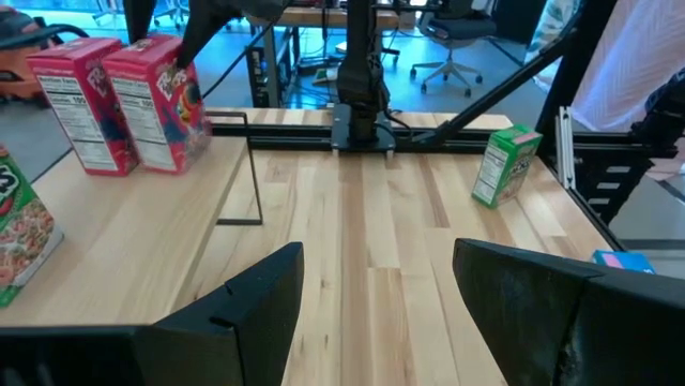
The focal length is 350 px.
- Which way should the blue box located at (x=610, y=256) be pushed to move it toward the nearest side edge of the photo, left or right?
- Right.
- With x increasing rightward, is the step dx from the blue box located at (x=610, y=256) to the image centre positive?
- No.
